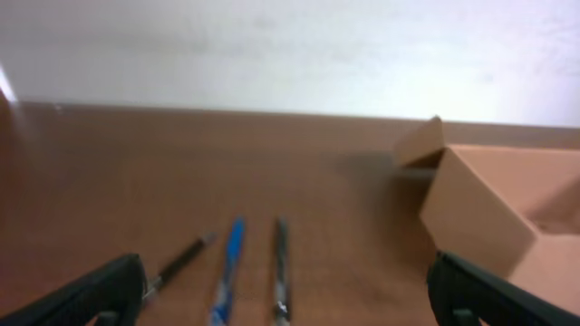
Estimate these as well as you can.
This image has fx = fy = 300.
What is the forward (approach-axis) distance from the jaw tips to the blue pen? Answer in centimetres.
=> 10.4 centimetres
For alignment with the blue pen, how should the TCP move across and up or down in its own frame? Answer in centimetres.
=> left: 5.6 centimetres / down: 14.2 centimetres
